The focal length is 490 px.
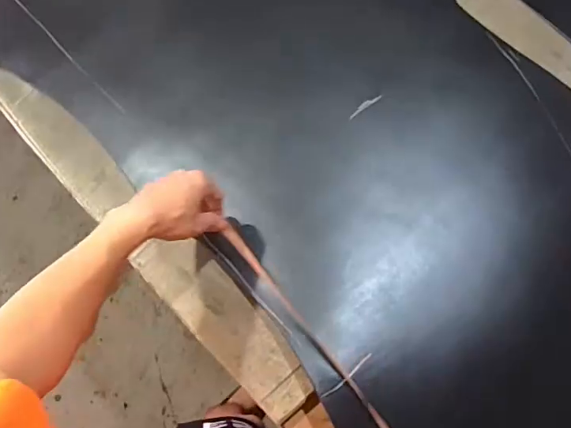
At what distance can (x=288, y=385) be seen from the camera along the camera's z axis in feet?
1.901

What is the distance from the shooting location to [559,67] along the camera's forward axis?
70.3 centimetres

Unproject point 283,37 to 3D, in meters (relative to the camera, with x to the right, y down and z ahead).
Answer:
(0.004, -0.277, 0.731)

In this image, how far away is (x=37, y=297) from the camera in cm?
35.6

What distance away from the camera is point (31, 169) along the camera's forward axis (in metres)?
1.631

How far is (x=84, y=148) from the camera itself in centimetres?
71.7

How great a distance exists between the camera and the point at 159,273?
0.640m

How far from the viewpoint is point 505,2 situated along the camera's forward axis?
0.748 m

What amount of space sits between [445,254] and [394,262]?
3.03 inches

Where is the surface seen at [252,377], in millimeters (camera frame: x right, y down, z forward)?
(-39, 207, 594)

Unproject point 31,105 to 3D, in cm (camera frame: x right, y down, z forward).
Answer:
(-43.2, -20.0, 75.1)

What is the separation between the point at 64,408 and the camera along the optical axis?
1380mm

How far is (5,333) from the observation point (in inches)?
12.99
